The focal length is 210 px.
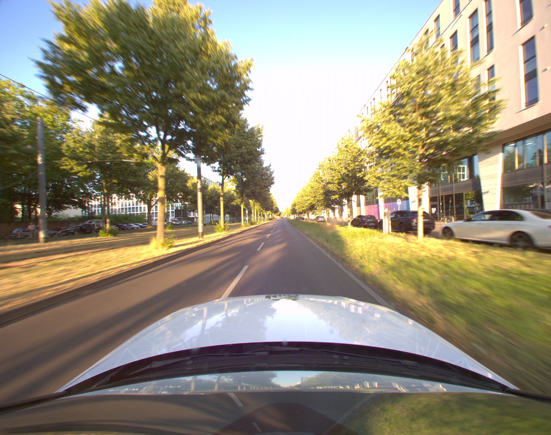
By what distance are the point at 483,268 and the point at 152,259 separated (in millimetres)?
9317

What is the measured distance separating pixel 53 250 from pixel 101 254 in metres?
4.76

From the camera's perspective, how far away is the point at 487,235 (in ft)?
26.2

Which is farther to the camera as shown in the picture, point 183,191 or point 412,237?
point 183,191

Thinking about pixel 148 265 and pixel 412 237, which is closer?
pixel 148 265

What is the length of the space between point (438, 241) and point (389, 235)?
328cm

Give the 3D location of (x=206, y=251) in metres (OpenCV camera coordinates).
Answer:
(-3.31, 1.58, 9.30)

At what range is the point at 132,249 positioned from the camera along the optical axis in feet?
33.9

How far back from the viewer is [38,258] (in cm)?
825

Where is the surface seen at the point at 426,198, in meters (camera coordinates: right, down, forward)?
(19.63, -2.38, 27.43)

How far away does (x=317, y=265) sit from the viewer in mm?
6338

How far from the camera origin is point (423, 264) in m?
5.25

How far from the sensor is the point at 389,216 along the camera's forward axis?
1596 cm

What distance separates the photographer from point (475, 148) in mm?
8073

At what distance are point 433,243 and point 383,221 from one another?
16.7ft

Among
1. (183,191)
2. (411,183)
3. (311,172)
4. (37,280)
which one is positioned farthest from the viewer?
(183,191)

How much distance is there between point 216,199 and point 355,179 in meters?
36.7

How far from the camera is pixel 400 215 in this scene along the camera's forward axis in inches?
577

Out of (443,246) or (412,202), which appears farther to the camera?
(412,202)

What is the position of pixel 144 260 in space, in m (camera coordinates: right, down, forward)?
(-4.42, 1.42, 6.74)

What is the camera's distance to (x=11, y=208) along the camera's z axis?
3303 cm

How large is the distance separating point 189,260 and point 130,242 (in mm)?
9255

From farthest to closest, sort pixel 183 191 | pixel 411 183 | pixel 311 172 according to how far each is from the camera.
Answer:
pixel 183 191 > pixel 311 172 > pixel 411 183
